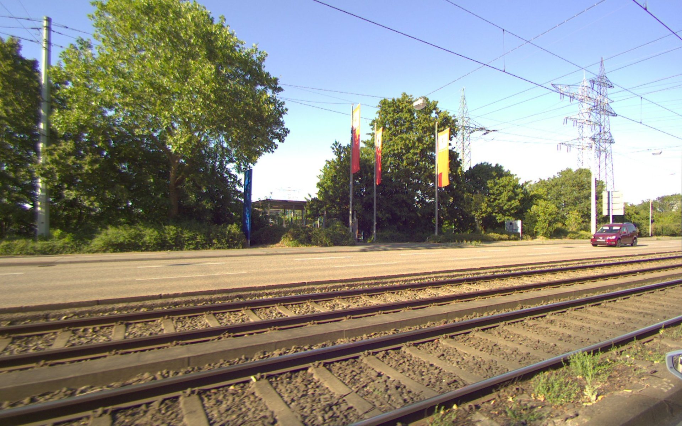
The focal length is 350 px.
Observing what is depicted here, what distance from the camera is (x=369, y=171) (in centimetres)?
3250

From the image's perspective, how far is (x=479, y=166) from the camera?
40.7 m

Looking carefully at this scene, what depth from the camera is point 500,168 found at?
41.7 meters

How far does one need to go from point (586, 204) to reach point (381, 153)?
36.3 m

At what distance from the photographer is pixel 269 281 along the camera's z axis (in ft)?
30.1

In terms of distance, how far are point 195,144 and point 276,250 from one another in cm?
979

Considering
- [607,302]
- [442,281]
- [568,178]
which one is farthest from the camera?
[568,178]

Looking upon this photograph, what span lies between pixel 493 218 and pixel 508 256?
2383cm

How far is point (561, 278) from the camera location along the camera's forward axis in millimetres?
9538

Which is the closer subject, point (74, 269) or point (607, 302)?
point (607, 302)

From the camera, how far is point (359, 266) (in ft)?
41.2

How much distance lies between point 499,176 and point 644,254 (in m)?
23.9

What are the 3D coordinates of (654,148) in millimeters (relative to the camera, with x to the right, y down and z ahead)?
(27585, -5709, 31020)

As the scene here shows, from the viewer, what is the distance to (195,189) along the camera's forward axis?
21045mm

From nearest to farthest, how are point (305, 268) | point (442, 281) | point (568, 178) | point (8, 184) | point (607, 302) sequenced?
point (607, 302)
point (442, 281)
point (305, 268)
point (8, 184)
point (568, 178)

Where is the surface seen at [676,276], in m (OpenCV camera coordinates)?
(10.55, 1.84, 11.10)

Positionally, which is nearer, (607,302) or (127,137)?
(607,302)

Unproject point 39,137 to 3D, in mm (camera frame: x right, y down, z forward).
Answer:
(-18403, -4507, 21147)

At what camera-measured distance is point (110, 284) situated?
8.85 metres

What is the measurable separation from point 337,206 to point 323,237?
9.28 metres

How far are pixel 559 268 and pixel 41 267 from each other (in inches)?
744

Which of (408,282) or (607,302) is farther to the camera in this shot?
(408,282)

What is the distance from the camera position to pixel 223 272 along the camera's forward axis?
36.6ft
